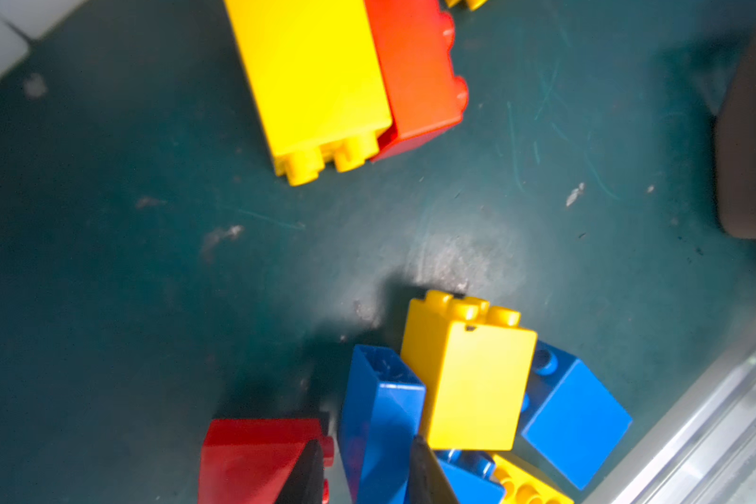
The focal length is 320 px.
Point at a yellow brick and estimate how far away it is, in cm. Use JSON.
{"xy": [466, 347], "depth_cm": 9.6}
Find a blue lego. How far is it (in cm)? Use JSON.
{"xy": [574, 422], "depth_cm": 11.1}
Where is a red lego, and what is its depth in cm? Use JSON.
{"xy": [413, 30], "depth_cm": 8.3}
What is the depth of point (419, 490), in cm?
7.5
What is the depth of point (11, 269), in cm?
9.3
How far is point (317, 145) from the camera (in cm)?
8.1
